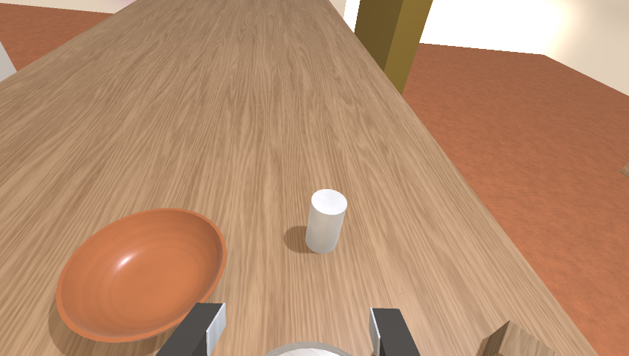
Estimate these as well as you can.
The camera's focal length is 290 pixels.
[request] Move the jaws to point at the cylinder at (325, 221): how far each way? (in mm) Reply in plain English.
[reply] To point right at the cylinder at (325, 221), I need to shift 13 mm to the right and 6 mm up.
[request] I need to know whether the bowl at (141, 276) is less than 90 mm from the hand's fingertips.
[reply] No.
[request] 90 mm forward along the gripper axis — would that still leave it short of the cylinder at (325, 221)?
[reply] Yes.
